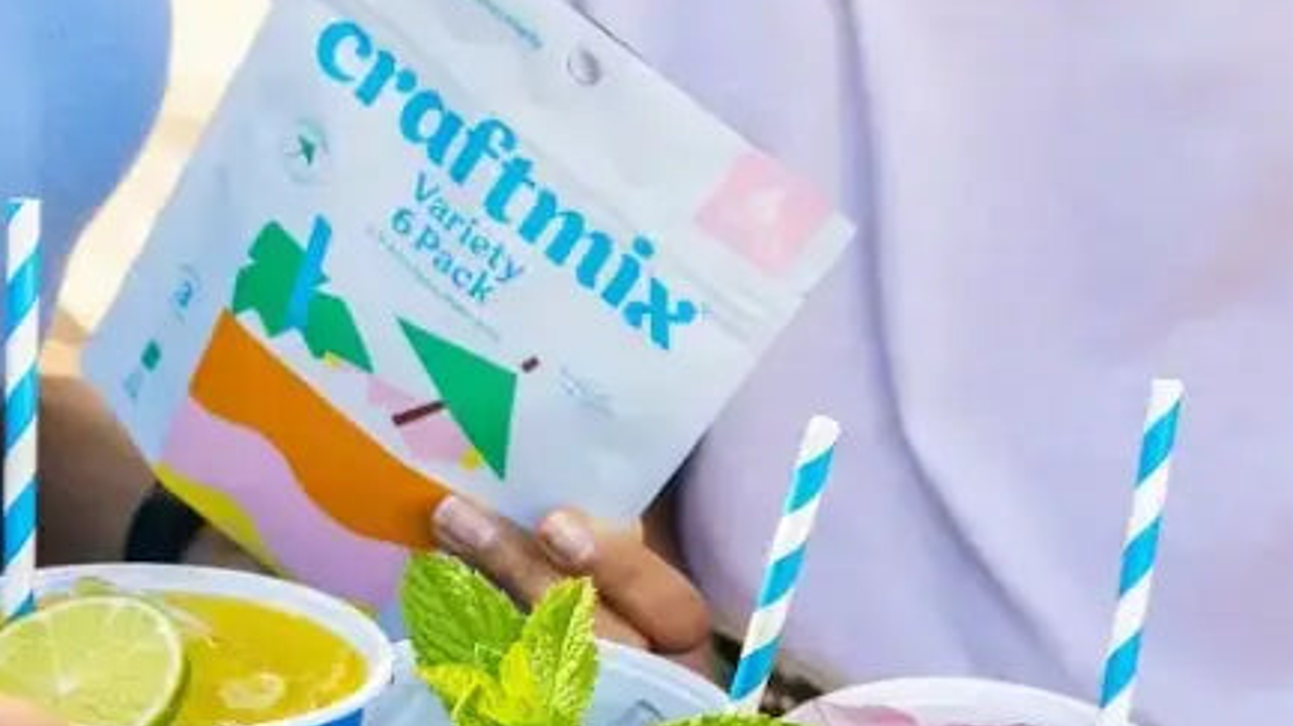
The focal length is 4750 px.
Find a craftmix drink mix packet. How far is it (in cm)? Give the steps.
Location: (446, 264)
Edges: (123, 419), (721, 126)
Size in the image = √((721 - 123)² + (419 - 126)²) = 666 px
Physical size ≈ 14.1 cm
Depth = focal length × physical size / size in the image = 4750 × 14.1 / 666 = 100.6 cm
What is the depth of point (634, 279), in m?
0.989
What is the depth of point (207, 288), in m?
1.027
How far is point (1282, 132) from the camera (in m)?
1.065
